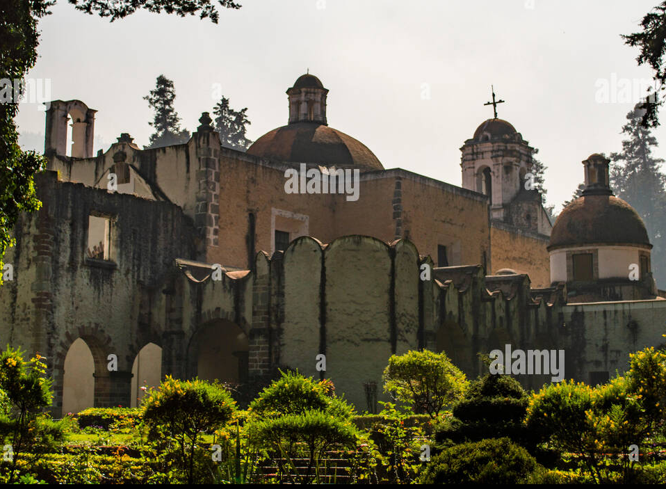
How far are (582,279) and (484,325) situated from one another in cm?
999

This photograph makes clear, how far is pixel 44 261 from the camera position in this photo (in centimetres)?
2293

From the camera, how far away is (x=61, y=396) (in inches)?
915

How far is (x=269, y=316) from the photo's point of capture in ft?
77.0

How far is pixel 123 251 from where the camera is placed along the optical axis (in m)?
25.3

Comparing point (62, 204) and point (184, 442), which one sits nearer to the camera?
point (184, 442)

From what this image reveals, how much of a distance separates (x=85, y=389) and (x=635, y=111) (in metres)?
58.7

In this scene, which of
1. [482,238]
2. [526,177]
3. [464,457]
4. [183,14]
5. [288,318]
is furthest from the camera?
[526,177]

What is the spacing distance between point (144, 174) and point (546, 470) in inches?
848

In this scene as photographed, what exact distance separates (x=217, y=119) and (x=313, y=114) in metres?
23.1

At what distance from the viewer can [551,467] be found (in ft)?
36.8

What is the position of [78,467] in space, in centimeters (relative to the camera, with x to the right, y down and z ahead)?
(-304, 266, 1120)

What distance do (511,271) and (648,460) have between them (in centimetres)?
2397

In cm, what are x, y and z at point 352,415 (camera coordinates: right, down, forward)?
(24, 217, 1190)

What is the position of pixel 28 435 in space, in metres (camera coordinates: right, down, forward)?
(-3.73, 2.33, 11.43)

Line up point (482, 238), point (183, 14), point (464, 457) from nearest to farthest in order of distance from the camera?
1. point (464, 457)
2. point (183, 14)
3. point (482, 238)

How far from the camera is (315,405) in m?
12.9

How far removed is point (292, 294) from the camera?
2334 cm

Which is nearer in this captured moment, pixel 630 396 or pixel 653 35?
pixel 630 396

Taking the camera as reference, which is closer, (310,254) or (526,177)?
(310,254)

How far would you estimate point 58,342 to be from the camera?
2320cm

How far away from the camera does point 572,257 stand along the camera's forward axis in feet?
119

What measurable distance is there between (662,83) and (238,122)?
4882cm
